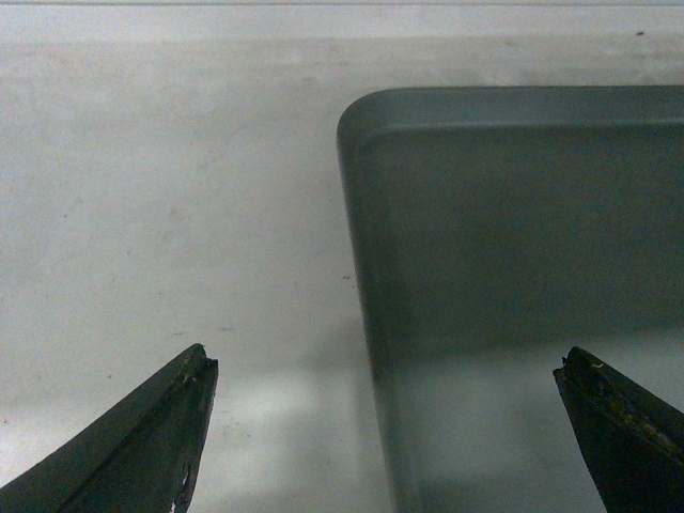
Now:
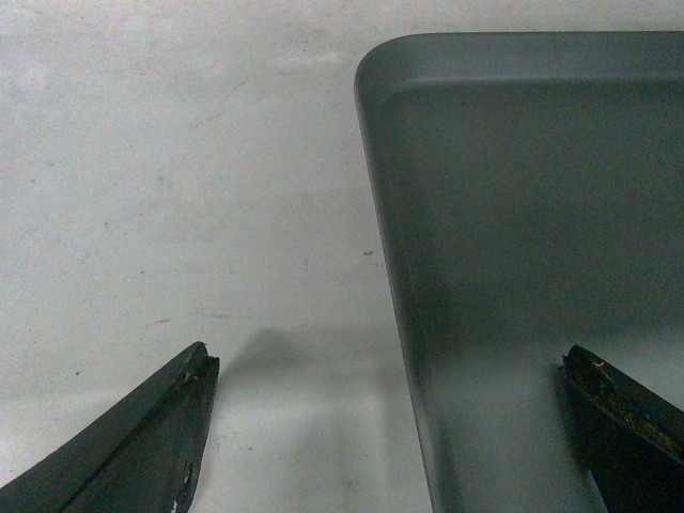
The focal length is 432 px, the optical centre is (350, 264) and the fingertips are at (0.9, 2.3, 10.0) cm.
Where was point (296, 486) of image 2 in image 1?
[286, 467]
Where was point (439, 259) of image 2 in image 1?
[405, 284]
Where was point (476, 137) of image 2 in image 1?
[442, 174]
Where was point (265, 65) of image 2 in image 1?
[261, 111]
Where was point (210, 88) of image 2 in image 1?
[213, 131]
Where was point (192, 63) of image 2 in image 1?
[198, 109]
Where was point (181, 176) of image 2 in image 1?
[190, 211]
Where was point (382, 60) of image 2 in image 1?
[360, 111]
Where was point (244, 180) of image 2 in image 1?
[243, 214]
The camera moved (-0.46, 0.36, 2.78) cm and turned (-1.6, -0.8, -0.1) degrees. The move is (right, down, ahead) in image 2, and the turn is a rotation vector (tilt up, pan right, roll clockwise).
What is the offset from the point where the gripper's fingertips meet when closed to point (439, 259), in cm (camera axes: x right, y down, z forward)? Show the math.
In image 1: (405, 284)
Lens distortion: small
Without the rotation = (405, 284) rotated by (1.6, 0.8, 0.1) degrees = (411, 272)
Parallax in x = 411 - 439 = -28 px
Pixels from centre = 411 - 350 = 61 px
Depth = (focal length * move right - pixels from centre * move ahead) / parallax = (432 * (-0.46) - 61 * 2.78) / (-28) = (-198.72 - 169.58) / (-28) = -368.3 / (-28) = 13.2 cm
Right of the camera = (x - centre x) * depth / focal length = (439 - 350) * 13.2 / 432 = 2.7 cm
Down from the camera = (y - centre y) * depth / focal length = (259 - 264) * 13.2 / 432 = -0.2 cm
Offset = (right, down, depth) - fingertips = (2.7, -0.2, 13.2) - (0.9, 2.3, 10.0) = (1.8, -2.5, 3.2) cm
Between the fingers? no
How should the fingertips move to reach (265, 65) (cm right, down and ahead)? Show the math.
In image 1: (261, 111)
Lens distortion: small
Without the rotation = (261, 111) rotated by (1.6, 0.8, 0.1) degrees = (267, 98)
Parallax in y = 98 - 65 = 33 px
Pixels from centre = 98 - 264 = -166 px
Depth = (focal length * move down - pixels from centre * move ahead) / parallax = (432 * 0.36 - (-166) * 2.78) / 33 = (155.52 - (-461.48)) / 33 = 617 / 33 = 18.7 cm
Right of the camera = (x - centre x) * depth / focal length = (265 - 350) * 18.7 / 432 = -3.7 cm
Down from the camera = (y - centre y) * depth / focal length = (65 - 264) * 18.7 / 432 = -8.6 cm
Offset = (right, down, depth) - fingertips = (-3.7, -8.6, 18.7) - (0.9, 2.3, 10.0) = (-4.6, -10.9, 8.7) cm
Between the fingers? no
